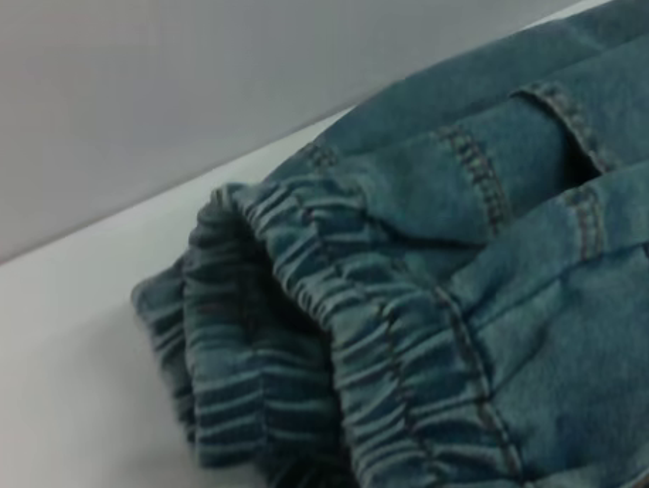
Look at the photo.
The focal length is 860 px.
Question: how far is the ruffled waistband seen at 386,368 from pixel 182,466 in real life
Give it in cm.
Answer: 7.3 cm

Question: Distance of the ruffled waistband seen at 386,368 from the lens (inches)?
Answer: 9.6 in

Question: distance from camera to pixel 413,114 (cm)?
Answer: 33.2 cm

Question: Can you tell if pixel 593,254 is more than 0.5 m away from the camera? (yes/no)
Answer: no

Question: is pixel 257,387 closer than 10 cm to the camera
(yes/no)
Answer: no

